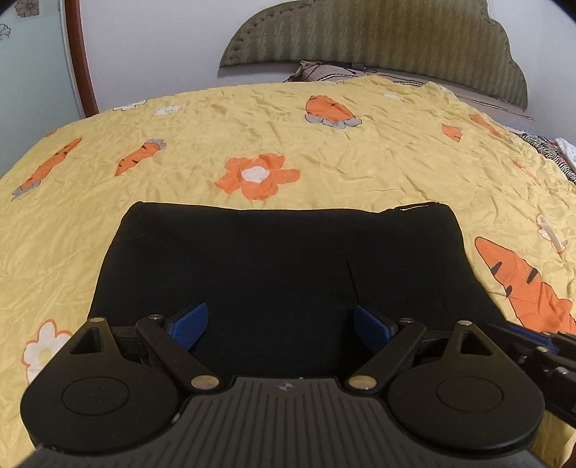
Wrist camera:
Question: Checking: how far is point (331, 268) from my camera right now?
Answer: about 18 centimeters

Question: Okay, point (179, 230) versus point (223, 130): which one's closer to the camera?
Answer: point (179, 230)

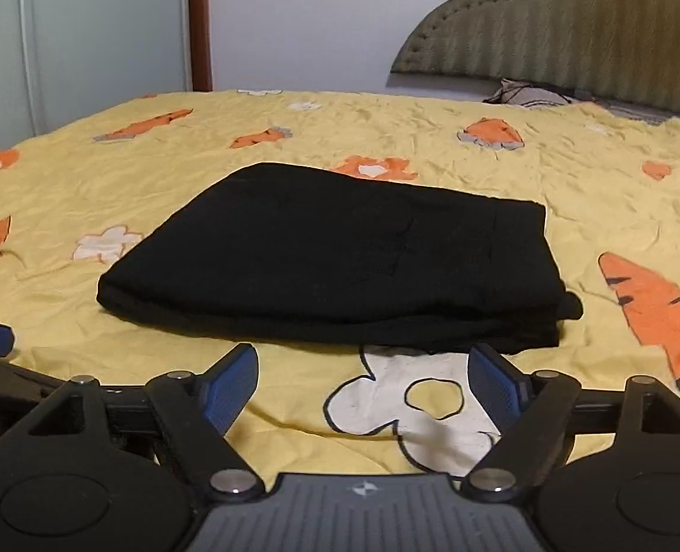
Question: Checking: how far is point (236, 40) from my camera right now?
Answer: about 151 centimeters

Question: Okay, point (462, 375) versus point (466, 26): which one's closer to the camera?
Answer: point (462, 375)

